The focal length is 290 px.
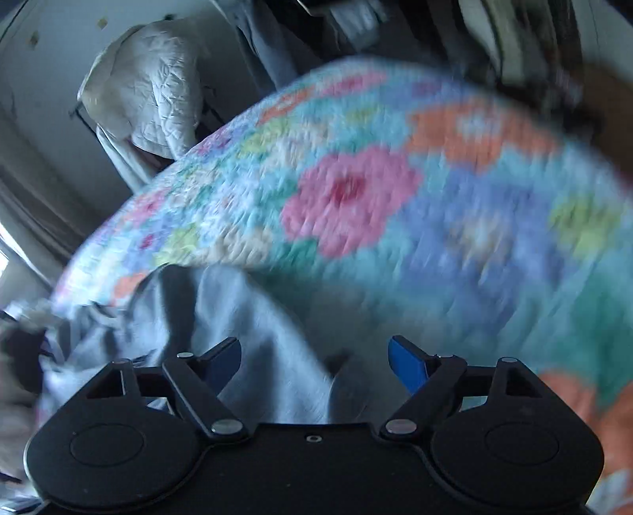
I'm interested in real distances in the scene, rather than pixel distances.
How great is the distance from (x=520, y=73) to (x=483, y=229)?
1416 millimetres

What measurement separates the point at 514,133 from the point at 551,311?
0.661 ft

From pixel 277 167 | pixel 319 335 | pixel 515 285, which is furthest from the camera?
pixel 277 167

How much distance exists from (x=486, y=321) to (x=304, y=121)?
0.46m

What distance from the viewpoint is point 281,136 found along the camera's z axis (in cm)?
48.6

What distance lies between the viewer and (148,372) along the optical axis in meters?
0.08

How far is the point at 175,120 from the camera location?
87.5 cm

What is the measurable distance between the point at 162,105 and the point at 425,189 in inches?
40.62

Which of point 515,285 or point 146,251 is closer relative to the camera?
point 515,285

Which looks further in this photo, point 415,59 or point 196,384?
point 415,59

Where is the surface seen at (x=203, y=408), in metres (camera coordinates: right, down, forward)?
(-0.026, 0.032, 0.062)

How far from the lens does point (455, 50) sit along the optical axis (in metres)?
0.94

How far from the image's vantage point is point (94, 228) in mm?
1345

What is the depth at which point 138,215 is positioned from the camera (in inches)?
27.22

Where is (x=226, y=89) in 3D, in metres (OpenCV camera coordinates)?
(-0.356, -0.768, 1.007)

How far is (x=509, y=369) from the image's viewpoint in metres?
0.07

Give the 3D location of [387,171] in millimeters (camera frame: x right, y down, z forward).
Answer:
(78, -108, 286)

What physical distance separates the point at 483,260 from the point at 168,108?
1090 mm

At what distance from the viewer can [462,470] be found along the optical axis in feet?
0.14

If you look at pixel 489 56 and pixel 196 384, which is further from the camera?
pixel 489 56

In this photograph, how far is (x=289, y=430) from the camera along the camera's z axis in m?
0.06

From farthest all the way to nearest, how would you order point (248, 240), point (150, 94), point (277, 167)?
point (150, 94), point (277, 167), point (248, 240)

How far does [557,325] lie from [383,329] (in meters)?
0.12
